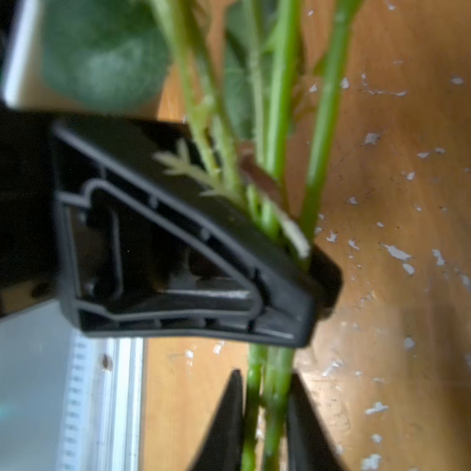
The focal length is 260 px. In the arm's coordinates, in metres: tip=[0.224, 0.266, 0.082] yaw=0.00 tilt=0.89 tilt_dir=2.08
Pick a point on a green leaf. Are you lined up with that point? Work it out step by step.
Green leaf: pixel (97, 26)
Going straight down, the gripper lands at: (325, 356)
Gap right in the picture ≈ -0.010 m
Gap up in the picture ≈ 0.092 m
Picture right, in the arm's axes = (cos(yaw), sin(yaw)) = (cos(0.00), sin(0.00)) = (1.000, 0.000)
Picture up, in the arm's axes = (-sin(yaw), cos(yaw)) = (0.000, 1.000)
Move = gap right × picture right + gap up × picture up = -0.010 × (1.000, 0.000) + 0.092 × (0.000, 1.000) = (-0.010, 0.092) m
Target = tip + move = (0.224, 0.266) + (-0.010, 0.092) = (0.214, 0.358) m
Length of the move = √((-0.010)² + 0.092²) = 0.093 m
Lined up (within 0.02 m)? 0.093 ≥ 0.02, so no
